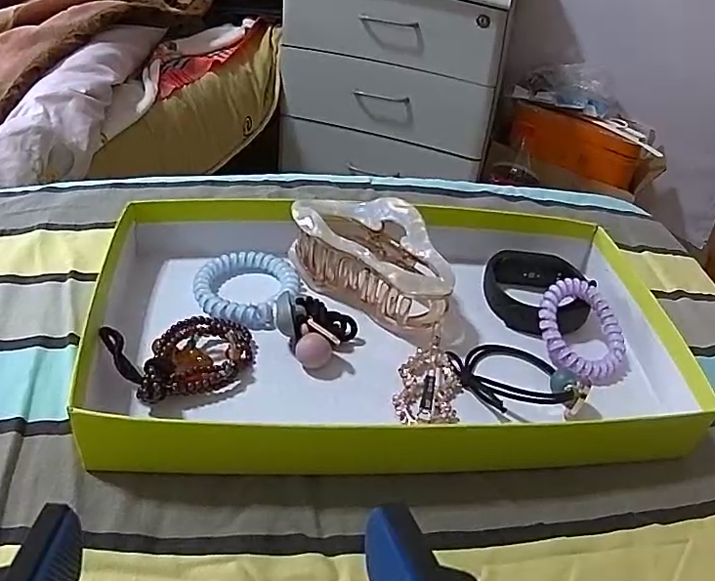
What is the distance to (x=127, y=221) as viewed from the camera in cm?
29.1

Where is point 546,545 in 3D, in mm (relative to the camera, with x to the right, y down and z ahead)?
(77, 93, 209)

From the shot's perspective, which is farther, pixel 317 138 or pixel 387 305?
pixel 317 138

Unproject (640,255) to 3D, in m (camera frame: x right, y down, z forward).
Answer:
(0.206, -0.030, 0.400)

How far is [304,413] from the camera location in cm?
23.9

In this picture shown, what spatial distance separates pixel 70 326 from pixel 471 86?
866mm

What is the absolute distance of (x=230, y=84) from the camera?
3.165ft

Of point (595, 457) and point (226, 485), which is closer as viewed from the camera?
point (226, 485)

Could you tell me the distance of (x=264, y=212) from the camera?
0.315m

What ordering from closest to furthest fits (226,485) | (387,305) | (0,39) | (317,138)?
1. (226,485)
2. (387,305)
3. (0,39)
4. (317,138)

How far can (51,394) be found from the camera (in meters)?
0.227

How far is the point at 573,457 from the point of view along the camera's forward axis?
0.235 meters

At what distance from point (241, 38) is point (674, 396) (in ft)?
3.194

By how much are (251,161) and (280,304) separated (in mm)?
990

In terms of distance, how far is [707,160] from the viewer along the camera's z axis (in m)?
1.294

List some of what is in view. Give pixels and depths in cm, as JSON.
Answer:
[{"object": "green tray", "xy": [387, 444], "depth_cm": 20.8}]

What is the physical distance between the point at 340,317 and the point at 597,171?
1.087m

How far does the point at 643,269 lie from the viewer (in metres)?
0.385
